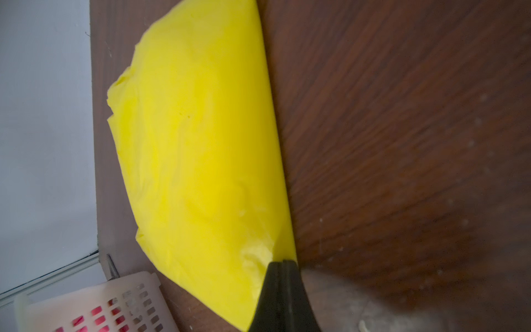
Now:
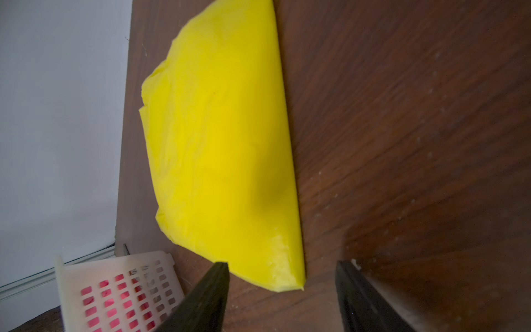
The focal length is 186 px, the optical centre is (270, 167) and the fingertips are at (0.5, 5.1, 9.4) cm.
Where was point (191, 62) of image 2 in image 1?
[157, 77]
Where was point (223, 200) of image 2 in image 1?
[206, 242]
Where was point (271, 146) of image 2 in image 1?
[261, 187]
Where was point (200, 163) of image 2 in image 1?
[177, 196]
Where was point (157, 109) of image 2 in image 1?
[126, 123]
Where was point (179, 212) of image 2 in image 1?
[160, 240]
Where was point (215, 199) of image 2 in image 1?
[197, 239]
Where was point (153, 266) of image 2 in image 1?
[135, 291]
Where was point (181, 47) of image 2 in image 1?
[146, 55]
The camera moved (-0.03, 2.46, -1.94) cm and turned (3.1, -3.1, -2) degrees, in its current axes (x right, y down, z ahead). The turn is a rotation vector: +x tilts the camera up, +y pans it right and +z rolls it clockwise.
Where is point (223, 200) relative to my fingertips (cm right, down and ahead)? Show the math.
Same point in image 1: (206, 242)
Lens distortion: small
With the camera's turn undone = (206, 242) rotated by (-3.1, 3.1, 2) degrees = (213, 250)
Shift in y = 250 − 200 = 50 px
Pixels from centre = 250 − 167 = 83 px
Depth = (focal length × move down − pixels from centre × move ahead) / shift = (186 × 2.46 − 83 × (-1.94)) / 50 = (457.56 − (-161.02)) / 50 = 618.58 / 50 = 12.4 cm
Right of the camera = (x − centre x) × depth / focal length = (223 − 270) × 12.4 / 186 = -3.1 cm
Down from the camera = (y − centre y) × depth / focal length = (200 − 167) × 12.4 / 186 = 2.2 cm
Offset = (right, down, depth) − fingertips = (-3.1, 2.2, 12.4) − (0.5, 5.1, 9.4) = (-3.6, -2.9, 3.0) cm
Between the fingers? no
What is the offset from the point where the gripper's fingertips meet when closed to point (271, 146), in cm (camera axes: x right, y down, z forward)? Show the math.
Same point in image 1: (261, 187)
Lens distortion: small
With the camera's turn undone = (261, 187) rotated by (-3.1, 3.1, 2) degrees = (270, 197)
Shift in y = 197 − 146 = 51 px
Pixels from centre = 197 − 167 = 30 px
Depth = (focal length × move down − pixels from centre × move ahead) / shift = (186 × 2.46 − 30 × (-1.94)) / 51 = (457.56 − (-58.2)) / 51 = 515.76 / 51 = 10.1 cm
Right of the camera = (x − centre x) × depth / focal length = (271 − 270) × 10.1 / 186 = 0.1 cm
Down from the camera = (y − centre y) × depth / focal length = (146 − 167) × 10.1 / 186 = -1.1 cm
Offset = (right, down, depth) − fingertips = (0.1, -1.1, 10.1) − (0.5, 5.1, 9.4) = (-0.4, -6.2, 0.7) cm
Between the fingers? no
